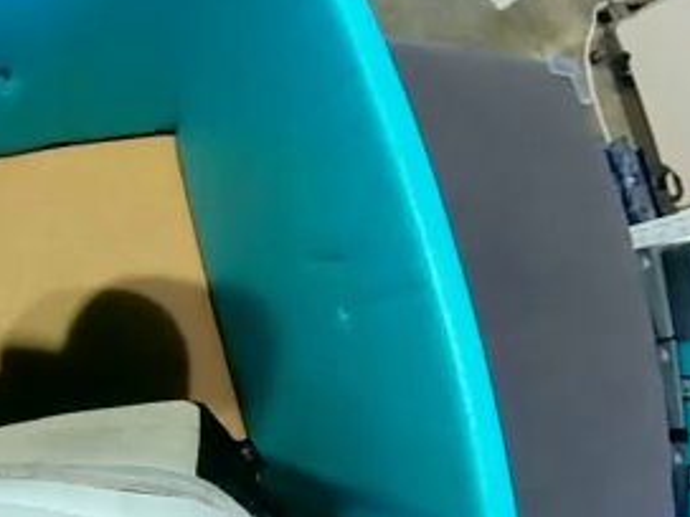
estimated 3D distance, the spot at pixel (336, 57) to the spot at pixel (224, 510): 90 mm.
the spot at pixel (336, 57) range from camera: 107 mm.
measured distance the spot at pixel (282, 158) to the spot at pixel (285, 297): 40 mm.
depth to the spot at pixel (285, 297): 151 mm.
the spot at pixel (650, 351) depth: 357 mm.
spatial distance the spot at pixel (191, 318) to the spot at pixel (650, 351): 333 mm.
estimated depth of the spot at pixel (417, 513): 108 mm.
